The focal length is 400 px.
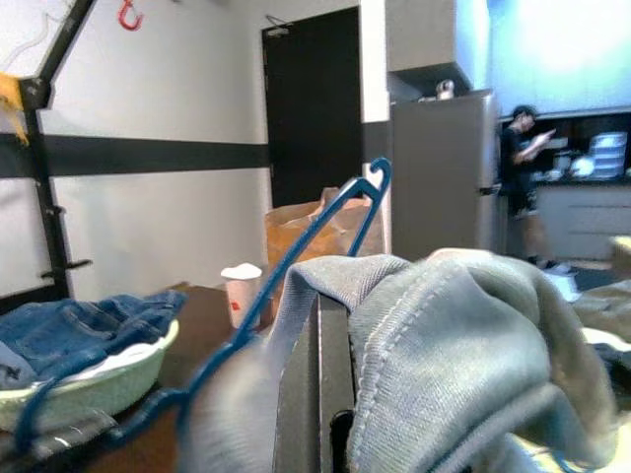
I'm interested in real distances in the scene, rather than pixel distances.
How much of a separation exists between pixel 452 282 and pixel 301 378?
37mm

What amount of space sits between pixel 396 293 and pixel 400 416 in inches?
1.07

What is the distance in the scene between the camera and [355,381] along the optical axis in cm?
7.1

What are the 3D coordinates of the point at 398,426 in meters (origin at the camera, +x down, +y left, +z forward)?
(0.032, -0.014, 0.065)

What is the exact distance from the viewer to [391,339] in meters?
0.07

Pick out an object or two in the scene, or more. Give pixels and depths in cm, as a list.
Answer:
- grey garment (444,326): 7.9 cm

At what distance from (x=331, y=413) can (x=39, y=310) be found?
2.429 feet

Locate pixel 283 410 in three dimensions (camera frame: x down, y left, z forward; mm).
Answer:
(34, 6, 76)

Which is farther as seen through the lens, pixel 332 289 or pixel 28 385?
pixel 28 385

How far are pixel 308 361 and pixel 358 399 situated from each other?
1.6 centimetres

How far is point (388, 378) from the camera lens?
2.72 inches

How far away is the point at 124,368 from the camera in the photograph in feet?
1.62

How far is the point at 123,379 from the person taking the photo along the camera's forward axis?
51.2 centimetres

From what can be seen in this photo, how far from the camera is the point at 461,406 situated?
6.9 cm

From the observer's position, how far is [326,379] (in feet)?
0.24

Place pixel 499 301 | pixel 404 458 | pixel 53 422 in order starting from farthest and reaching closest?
pixel 53 422 > pixel 499 301 > pixel 404 458

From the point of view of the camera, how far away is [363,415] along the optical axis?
0.07 meters

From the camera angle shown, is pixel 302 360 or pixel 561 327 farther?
pixel 561 327
